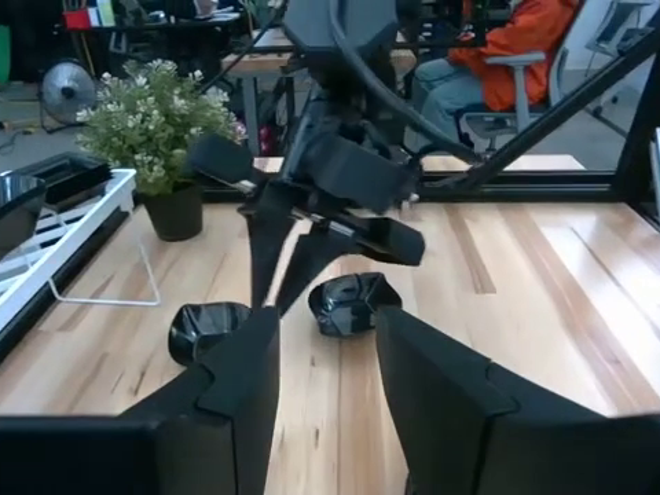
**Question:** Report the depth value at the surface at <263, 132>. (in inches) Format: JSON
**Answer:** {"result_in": 80.5}

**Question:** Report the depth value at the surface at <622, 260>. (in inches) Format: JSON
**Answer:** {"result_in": 20.8}

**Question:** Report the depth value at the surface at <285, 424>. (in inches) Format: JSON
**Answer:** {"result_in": 13.6}

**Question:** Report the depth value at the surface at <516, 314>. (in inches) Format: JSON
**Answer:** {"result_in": 17.9}

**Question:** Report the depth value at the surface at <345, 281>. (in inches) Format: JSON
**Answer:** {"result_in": 17.7}

